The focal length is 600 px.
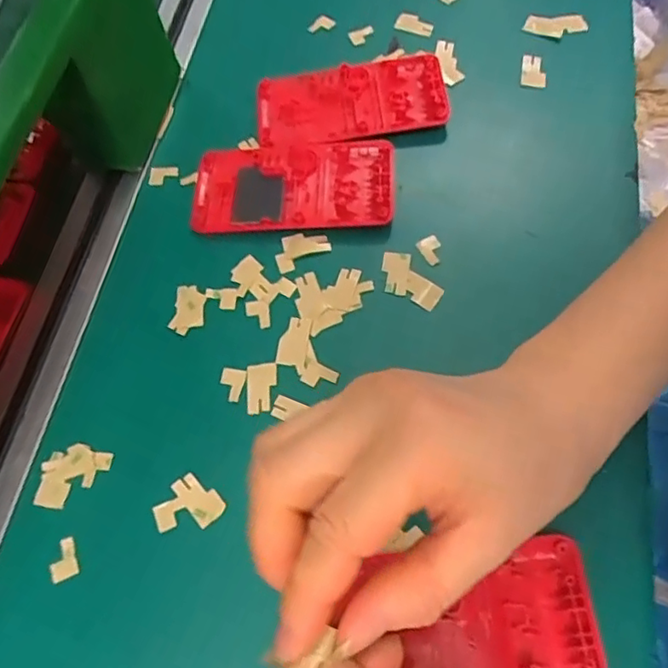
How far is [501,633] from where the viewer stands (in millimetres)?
258

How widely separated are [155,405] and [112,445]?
2.9 cm

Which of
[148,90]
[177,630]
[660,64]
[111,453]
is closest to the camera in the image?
[177,630]

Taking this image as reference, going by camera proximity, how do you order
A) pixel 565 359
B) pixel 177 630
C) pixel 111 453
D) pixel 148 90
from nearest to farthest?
1. pixel 565 359
2. pixel 177 630
3. pixel 111 453
4. pixel 148 90

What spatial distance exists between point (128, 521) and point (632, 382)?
0.236 metres

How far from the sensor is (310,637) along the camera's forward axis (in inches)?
6.59

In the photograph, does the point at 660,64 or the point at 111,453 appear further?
the point at 660,64

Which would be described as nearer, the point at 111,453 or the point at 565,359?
the point at 565,359

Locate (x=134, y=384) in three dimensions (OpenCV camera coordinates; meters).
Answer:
(-0.109, 0.028, 0.327)

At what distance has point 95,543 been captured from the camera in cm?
29.3

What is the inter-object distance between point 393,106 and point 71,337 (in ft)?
0.811

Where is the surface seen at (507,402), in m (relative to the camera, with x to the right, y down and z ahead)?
(0.055, 0.022, 0.191)

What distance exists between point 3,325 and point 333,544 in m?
0.261

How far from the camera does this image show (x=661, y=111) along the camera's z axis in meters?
0.645

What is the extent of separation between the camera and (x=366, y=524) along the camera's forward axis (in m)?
0.162

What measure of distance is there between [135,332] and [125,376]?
0.025 m

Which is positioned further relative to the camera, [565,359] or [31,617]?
[31,617]

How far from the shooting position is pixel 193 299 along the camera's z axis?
0.347 metres

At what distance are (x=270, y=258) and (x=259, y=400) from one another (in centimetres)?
8.8

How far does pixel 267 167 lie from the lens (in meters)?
0.373

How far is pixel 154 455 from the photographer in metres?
0.311

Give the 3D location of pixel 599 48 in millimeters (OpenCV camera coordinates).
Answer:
(180, -193, 408)

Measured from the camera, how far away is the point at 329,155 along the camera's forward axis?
37.6cm
